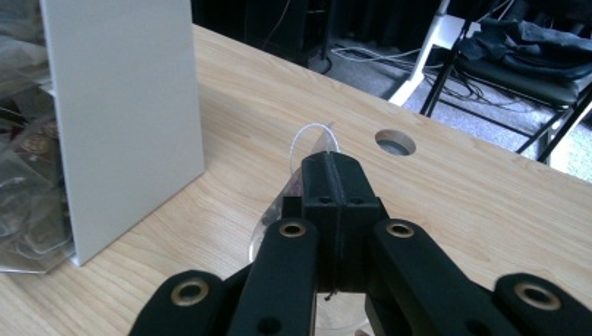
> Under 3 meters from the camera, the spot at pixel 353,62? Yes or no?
yes
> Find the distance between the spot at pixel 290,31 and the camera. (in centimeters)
about 159.2 centimeters
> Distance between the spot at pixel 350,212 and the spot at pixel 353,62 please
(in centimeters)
about 201.2 centimeters
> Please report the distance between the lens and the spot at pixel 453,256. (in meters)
about 0.275 meters
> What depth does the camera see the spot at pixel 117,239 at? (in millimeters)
about 247 millimeters
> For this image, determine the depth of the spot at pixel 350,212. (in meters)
about 0.081 meters
